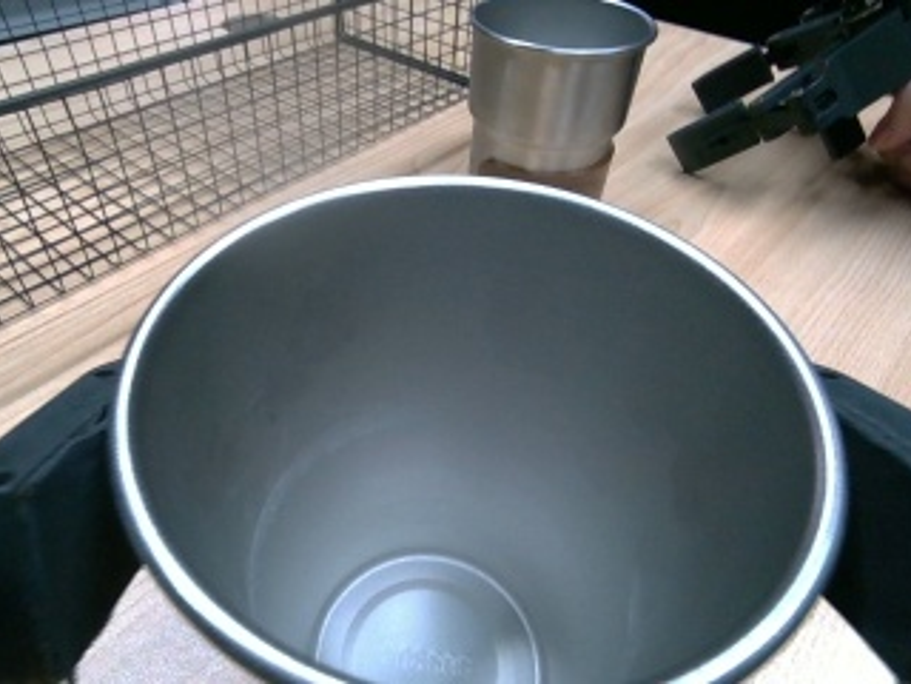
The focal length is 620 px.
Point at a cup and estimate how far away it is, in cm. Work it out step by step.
Location: (525, 121)
Edge pixels: (469, 91), (631, 99)
Size in the image = sqrt((631 - 469)**2 + (99 - 91)**2) = 162 px
Actual size ~ 6.8 cm
Depth = focal length * actual size / size in the image = 620 * 6.8 / 162 = 26.0 cm
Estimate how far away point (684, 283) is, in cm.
8.8
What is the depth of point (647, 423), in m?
0.097
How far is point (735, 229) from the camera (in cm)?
29.9
